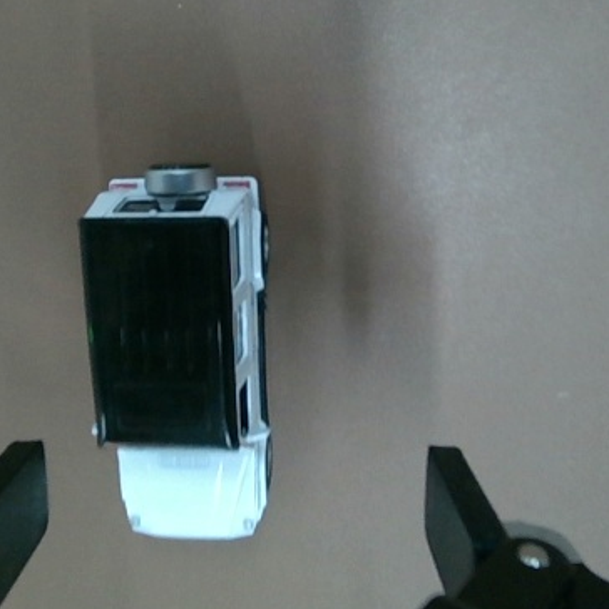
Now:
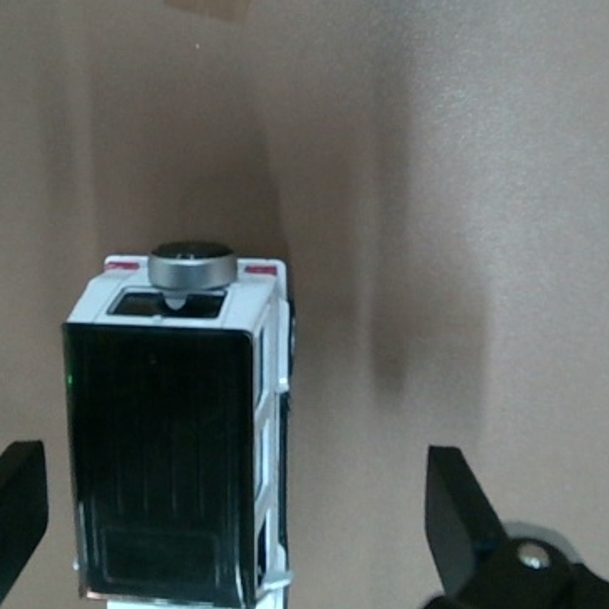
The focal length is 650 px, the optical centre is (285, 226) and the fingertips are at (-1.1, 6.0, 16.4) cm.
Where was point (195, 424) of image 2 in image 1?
[185, 294]
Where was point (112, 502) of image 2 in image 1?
[121, 362]
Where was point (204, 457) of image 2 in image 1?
[194, 322]
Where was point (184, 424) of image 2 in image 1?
[176, 294]
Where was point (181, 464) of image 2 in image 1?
[175, 328]
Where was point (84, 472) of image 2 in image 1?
[99, 339]
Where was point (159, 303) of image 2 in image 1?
[154, 206]
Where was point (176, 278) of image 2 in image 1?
[167, 186]
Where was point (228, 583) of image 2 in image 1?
[217, 425]
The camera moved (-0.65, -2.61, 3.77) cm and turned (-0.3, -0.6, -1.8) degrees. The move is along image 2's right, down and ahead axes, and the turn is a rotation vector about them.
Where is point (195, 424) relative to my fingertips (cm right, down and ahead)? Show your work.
In image 1: (185, 294)
Lens distortion: small
Without the rotation = (185, 294) rotated by (0.3, 0.6, 1.8) degrees = (190, 287)
Parallax in y = 287 - 424 = -137 px
Pixels from centre = 287 - 226 = 61 px
Depth = (focal length * move down - pixels from centre * move ahead) / parallax = (650 * (-2.61) - 61 * 3.77) / (-137) = (-1696.5 - 229.97) / (-137) = -1926.47 / (-137) = 14.1 cm
Right of the camera = (x - centre x) * depth / focal length = (195 - 285) * 14.1 / 650 = -2.0 cm
Down from the camera = (y - centre y) * depth / focal length = (424 - 226) * 14.1 / 650 = 4.3 cm
From the fingertips = (right, down, depth) - fingertips = (-2.0, 4.3, 14.1) - (-1.1, 6.0, 16.4) = (-0.9, -1.7, -2.3) cm
Between the fingers? no
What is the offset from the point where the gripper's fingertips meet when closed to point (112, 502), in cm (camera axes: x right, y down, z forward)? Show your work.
In image 1: (121, 362)
Lens distortion: small
Without the rotation = (121, 362) rotated by (0.3, 0.6, 1.8) degrees = (124, 353)
Parallax in y = 353 - 502 = -149 px
Pixels from centre = 353 - 226 = 127 px
Depth = (focal length * move down - pixels from centre * move ahead) / parallax = (650 * (-2.61) - 127 * 3.77) / (-149) = (-1696.5 - 478.79) / (-149) = -2175.29 / (-149) = 14.6 cm
Right of the camera = (x - centre x) * depth / focal length = (112 - 285) * 14.6 / 650 = -3.9 cm
Down from the camera = (y - centre y) * depth / focal length = (502 - 226) * 14.6 / 650 = 6.2 cm
From the fingertips = (right, down, depth) - fingertips = (-3.9, 6.2, 14.6) - (-1.1, 6.0, 16.4) = (-2.8, 0.2, -1.8) cm
Between the fingers? maybe
